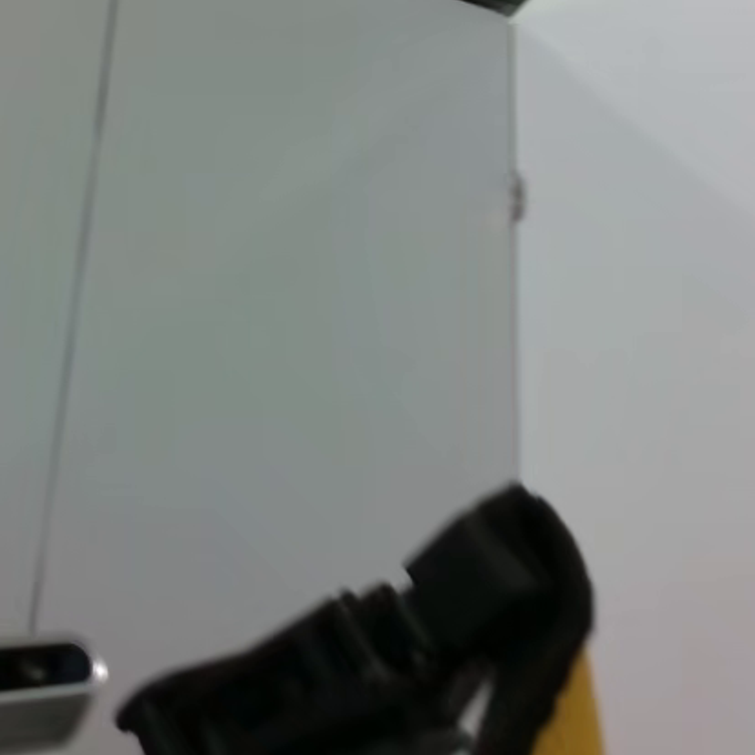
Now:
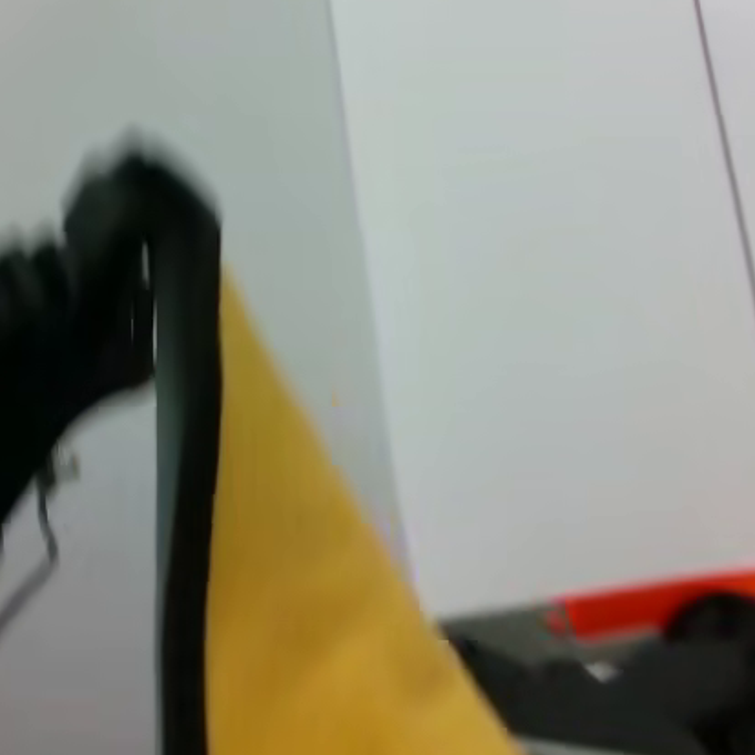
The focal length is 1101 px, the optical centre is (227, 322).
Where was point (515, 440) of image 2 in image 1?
out of view
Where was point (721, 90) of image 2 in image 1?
out of view
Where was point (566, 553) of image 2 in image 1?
out of view
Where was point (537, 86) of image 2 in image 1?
[753, 415]
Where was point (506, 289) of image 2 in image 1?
[700, 636]
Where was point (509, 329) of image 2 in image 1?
[701, 685]
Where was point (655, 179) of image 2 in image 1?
out of view
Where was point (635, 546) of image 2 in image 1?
out of view
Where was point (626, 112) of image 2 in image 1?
out of view
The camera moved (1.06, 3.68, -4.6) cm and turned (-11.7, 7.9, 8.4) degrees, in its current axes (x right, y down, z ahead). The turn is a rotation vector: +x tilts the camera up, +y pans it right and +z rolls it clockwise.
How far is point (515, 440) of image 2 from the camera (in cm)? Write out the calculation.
Match in image 1: out of view, so can't triangulate
Depth by eye: about 85.9 cm
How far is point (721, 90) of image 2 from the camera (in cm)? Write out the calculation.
Match in image 1: out of view, so can't triangulate
Depth by eye: about 69.4 cm
